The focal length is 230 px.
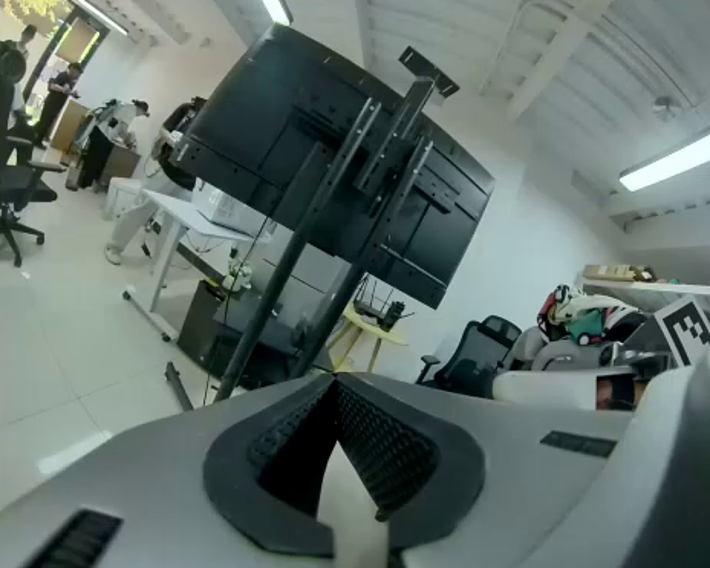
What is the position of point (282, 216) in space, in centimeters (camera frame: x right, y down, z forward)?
(-23.8, -21.8, 71.0)

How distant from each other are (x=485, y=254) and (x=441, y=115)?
1359 millimetres

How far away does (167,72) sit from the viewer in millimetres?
1904

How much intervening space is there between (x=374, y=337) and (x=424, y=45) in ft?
8.758

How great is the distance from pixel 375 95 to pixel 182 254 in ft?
8.595

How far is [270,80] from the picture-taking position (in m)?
0.598

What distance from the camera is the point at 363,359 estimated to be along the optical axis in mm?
1973

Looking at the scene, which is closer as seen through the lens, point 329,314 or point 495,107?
point 329,314

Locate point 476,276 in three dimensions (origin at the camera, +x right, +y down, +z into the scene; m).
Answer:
(1.065, -0.049, 1.915)

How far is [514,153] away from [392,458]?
2.653 metres

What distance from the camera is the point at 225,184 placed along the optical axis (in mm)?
636

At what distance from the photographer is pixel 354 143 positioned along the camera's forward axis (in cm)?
61.9

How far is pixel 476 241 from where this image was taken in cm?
187.6

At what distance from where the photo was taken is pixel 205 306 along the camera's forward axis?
46.13 inches

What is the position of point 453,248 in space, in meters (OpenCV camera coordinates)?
(0.445, -0.151, 0.992)

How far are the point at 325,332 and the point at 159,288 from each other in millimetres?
1234

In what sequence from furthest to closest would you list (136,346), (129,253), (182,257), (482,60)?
(182,257)
(129,253)
(482,60)
(136,346)

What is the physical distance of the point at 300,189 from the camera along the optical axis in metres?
0.703

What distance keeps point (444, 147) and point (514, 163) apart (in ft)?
5.224

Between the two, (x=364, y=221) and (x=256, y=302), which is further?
(x=256, y=302)

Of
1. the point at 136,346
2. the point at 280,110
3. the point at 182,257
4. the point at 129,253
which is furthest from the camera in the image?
the point at 182,257

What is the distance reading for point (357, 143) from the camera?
2.046 feet

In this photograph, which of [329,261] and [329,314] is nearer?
[329,314]
